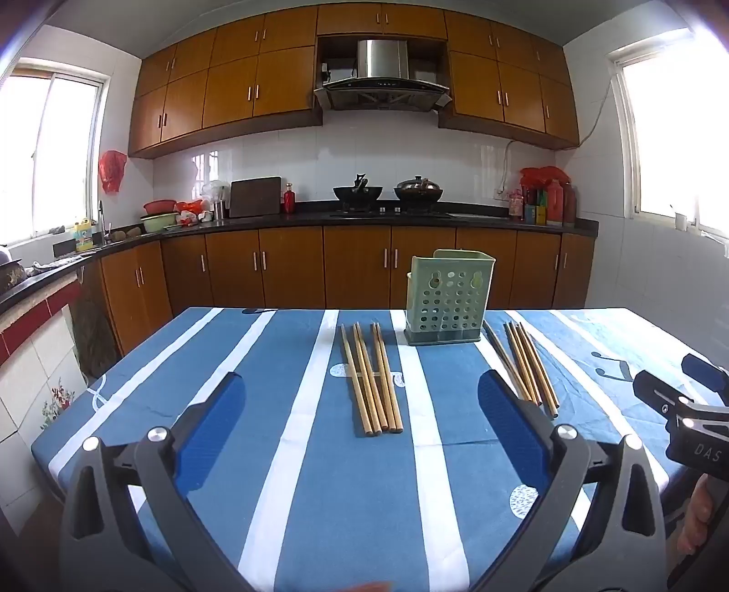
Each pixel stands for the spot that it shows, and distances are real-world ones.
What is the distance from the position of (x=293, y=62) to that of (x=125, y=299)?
1797mm

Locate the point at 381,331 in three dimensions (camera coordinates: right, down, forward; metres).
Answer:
(0.031, 0.059, 0.484)

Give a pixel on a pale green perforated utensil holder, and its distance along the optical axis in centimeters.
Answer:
(444, 298), 41.1 centimeters

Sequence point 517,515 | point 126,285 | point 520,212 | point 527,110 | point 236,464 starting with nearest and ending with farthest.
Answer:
point 517,515 < point 236,464 < point 126,285 < point 527,110 < point 520,212

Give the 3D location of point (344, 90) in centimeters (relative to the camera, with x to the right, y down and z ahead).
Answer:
(-11.7, -126.2, 137.2)

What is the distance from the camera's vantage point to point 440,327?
429 mm

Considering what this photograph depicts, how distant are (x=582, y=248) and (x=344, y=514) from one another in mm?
2119

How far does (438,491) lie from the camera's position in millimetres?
187

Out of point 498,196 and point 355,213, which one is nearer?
point 355,213

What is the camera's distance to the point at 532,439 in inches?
2.57

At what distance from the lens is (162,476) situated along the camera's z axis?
4.5cm

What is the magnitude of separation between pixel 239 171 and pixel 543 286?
2.380 metres

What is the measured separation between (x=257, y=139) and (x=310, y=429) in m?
2.204

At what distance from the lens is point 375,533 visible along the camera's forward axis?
0.153 m

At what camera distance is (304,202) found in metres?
1.974

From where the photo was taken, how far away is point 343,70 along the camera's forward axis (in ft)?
5.332

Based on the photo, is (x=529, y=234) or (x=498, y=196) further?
(x=498, y=196)

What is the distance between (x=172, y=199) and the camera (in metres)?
1.933
